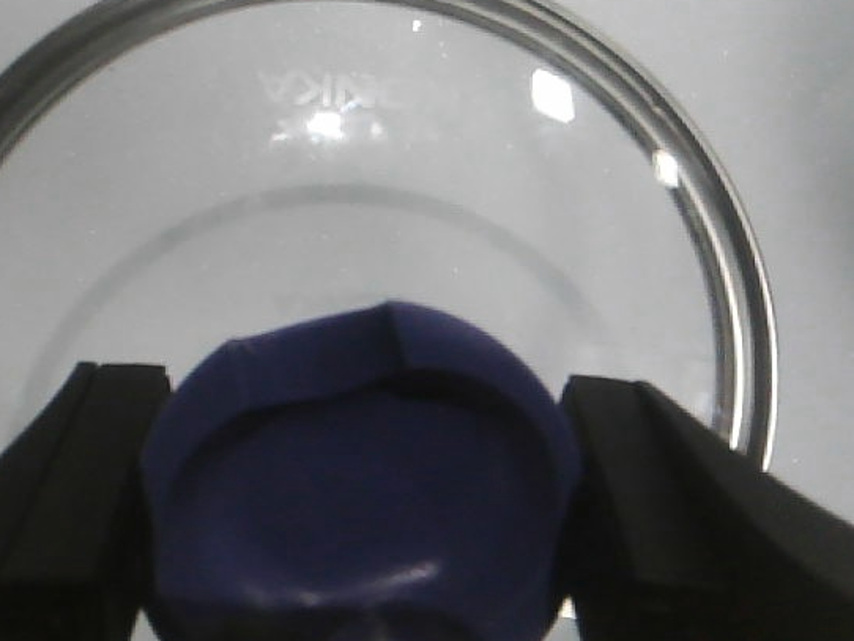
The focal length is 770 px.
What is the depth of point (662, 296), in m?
0.206
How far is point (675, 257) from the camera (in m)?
0.206
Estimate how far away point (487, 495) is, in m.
0.088
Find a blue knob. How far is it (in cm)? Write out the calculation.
Location: (360, 474)
Endpoints: (144, 479), (577, 479)
Apparent size = 577 - 144 = 433 px
Actual size ≈ 4.9 cm
Distance = focal length · actual size / apparent size = 770 · 4.9 / 433 = 8.7 cm
